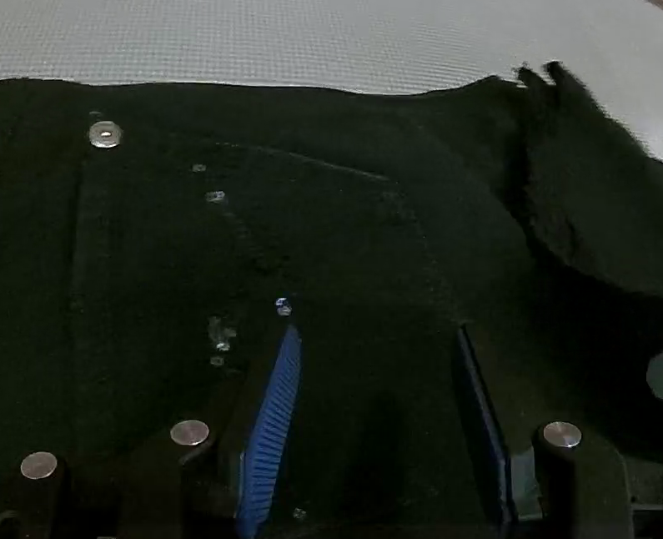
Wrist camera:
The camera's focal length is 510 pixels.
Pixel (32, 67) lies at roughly 18 cm from the camera.
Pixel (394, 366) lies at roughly 16 cm from the camera.
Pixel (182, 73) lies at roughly 20 cm from the camera.
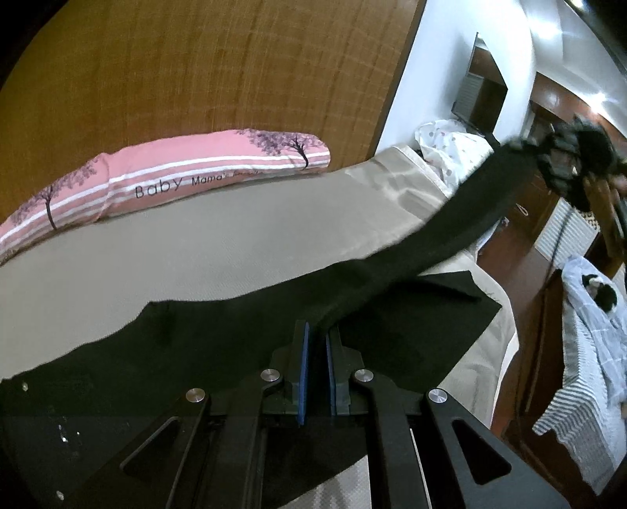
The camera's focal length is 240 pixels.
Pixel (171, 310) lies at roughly 22 cm from the camera.
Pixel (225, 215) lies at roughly 40 cm from the camera.
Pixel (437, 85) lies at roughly 82 cm from the camera.
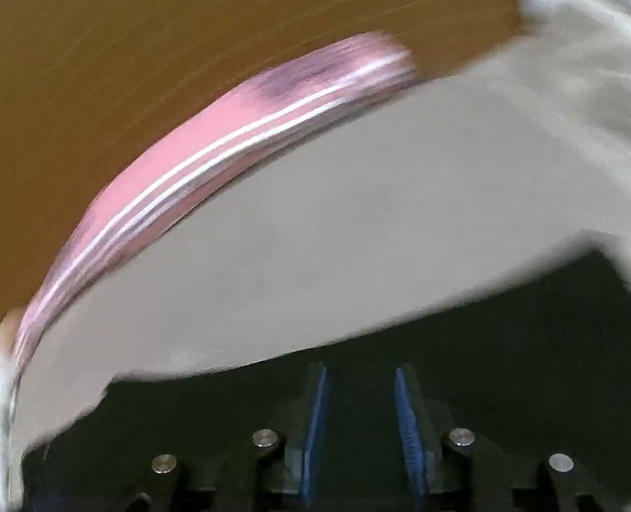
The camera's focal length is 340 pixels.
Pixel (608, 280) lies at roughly 19 cm from the camera.
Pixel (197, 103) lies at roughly 56 cm from the camera.
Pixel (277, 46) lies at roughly 51 cm from the camera.
